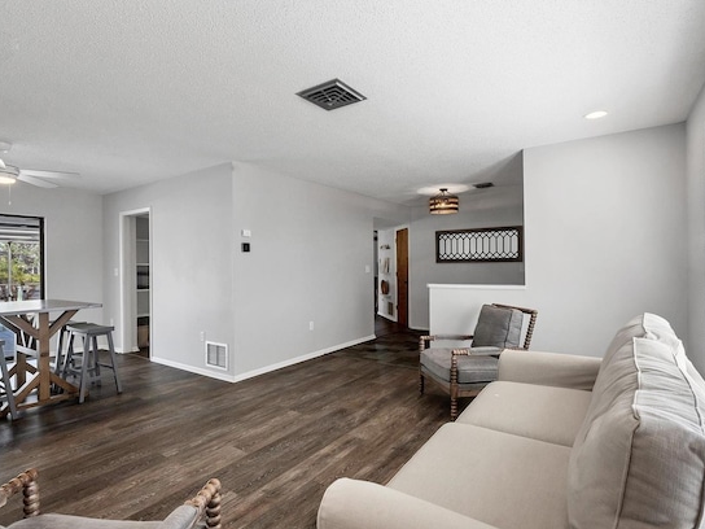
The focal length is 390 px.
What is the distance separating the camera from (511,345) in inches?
138

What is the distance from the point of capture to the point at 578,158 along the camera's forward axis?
3738mm

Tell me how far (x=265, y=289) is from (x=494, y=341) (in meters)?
2.67

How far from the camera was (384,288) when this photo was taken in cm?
954

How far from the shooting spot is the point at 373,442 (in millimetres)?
2782

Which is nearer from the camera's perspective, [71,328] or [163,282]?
[71,328]

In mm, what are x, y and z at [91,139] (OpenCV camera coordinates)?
(-2398, -1148, 3562)

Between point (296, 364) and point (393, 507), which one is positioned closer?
point (393, 507)

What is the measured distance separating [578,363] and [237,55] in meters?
2.66

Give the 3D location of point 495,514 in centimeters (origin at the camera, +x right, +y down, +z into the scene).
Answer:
(44, 76, 120)

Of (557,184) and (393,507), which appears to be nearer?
(393,507)

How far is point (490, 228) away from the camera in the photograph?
686 centimetres

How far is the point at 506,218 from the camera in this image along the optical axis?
6.72 m

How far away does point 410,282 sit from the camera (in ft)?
25.7

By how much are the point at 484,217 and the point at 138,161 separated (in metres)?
5.38

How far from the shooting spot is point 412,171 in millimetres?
4955

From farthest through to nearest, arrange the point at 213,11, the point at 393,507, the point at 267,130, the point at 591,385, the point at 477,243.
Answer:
the point at 477,243 → the point at 267,130 → the point at 591,385 → the point at 213,11 → the point at 393,507

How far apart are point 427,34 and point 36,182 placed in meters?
4.06

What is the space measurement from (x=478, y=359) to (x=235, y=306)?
262 cm

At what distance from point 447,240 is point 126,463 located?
6.08 metres

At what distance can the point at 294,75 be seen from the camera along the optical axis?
242 cm

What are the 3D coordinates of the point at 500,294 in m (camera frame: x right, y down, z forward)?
(1.56, 0.32, 4.14)

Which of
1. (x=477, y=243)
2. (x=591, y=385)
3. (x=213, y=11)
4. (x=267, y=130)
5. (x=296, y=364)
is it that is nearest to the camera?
(x=213, y=11)
